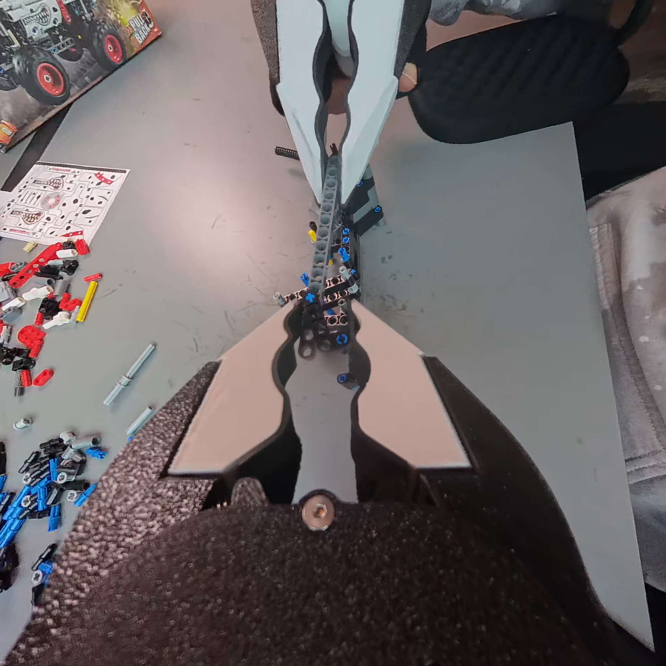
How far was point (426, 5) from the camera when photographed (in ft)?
0.43

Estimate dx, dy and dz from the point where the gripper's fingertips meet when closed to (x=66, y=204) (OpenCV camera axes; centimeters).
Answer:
(-29.3, -12.7, 15.5)

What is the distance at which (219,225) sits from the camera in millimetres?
271

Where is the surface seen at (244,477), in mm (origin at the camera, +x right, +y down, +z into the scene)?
(-21, 34, 66)

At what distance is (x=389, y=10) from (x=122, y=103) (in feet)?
1.28

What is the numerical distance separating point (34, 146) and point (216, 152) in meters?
0.25

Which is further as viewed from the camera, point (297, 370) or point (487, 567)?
point (297, 370)

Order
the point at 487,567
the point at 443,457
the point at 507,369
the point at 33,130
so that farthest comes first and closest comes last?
the point at 33,130, the point at 507,369, the point at 443,457, the point at 487,567

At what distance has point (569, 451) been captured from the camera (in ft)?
0.57

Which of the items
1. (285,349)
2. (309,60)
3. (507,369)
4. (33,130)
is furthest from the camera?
(33,130)

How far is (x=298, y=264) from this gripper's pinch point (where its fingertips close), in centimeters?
10.7

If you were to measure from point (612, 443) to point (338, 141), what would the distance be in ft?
1.09

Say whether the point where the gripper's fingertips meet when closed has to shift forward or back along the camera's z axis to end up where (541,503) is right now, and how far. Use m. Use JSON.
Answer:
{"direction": "back", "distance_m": 0.095}

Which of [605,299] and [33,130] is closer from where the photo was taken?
[605,299]

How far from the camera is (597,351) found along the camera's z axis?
0.623 feet

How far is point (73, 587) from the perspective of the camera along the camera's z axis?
46 mm

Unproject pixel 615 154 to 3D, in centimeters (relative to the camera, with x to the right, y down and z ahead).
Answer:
(31.6, -19.9, 31.2)

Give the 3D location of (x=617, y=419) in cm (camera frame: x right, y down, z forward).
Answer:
(17.8, 5.4, 17.5)

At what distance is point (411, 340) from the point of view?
0.11 metres

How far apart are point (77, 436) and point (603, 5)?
0.60 m

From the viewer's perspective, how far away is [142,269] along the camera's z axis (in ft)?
0.87

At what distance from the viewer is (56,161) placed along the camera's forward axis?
1.096 feet

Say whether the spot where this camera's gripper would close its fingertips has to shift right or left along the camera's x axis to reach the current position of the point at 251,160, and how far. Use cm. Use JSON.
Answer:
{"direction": "left", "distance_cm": 8.6}

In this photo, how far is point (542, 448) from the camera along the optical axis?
0.579ft

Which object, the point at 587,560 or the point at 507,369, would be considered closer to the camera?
the point at 587,560

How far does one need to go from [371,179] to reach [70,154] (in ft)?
1.25

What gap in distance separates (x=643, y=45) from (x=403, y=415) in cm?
210.9
